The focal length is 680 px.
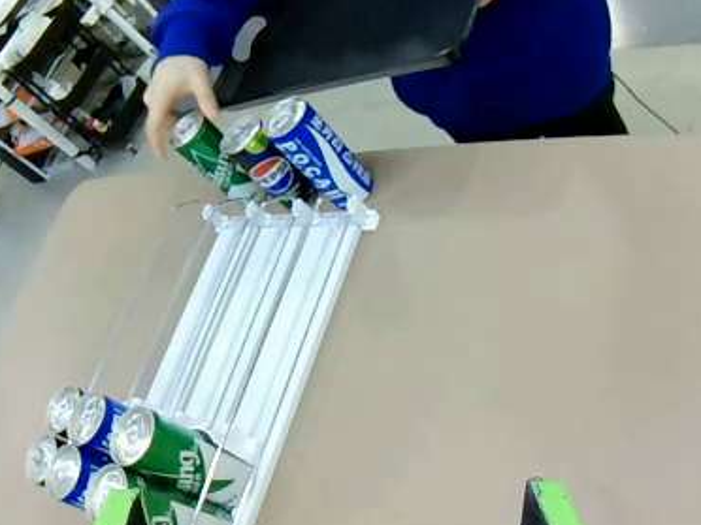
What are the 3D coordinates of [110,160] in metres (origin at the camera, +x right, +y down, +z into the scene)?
(-1.169, -0.501, 3.184)

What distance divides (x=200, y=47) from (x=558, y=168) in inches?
16.73

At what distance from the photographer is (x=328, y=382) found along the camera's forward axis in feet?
2.066

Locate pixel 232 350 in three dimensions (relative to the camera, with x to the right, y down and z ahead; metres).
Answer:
(-0.124, 0.093, 0.712)

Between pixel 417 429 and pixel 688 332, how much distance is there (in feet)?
0.762

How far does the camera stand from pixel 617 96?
1806 mm

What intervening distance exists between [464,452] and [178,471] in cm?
23.3

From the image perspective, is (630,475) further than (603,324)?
No

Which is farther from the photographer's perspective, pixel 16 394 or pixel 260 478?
pixel 16 394

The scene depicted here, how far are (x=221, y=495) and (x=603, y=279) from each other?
38.0 cm

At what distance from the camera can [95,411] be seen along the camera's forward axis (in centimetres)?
56.7

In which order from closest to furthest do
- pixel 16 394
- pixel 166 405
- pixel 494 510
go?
pixel 494 510 < pixel 166 405 < pixel 16 394

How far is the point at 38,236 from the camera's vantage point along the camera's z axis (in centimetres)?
324.3

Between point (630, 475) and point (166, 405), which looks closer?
point (630, 475)

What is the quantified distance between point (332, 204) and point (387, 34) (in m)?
0.195

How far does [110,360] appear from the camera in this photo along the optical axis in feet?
2.757

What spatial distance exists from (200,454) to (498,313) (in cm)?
27.8

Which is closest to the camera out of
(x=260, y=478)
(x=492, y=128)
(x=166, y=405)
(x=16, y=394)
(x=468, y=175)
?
(x=260, y=478)

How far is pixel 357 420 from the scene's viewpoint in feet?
1.941

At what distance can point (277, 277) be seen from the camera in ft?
2.402

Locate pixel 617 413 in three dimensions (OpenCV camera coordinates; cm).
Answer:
(19.6, 11.0, 46.9)

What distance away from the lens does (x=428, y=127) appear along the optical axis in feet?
6.886

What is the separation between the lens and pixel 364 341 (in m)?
0.632
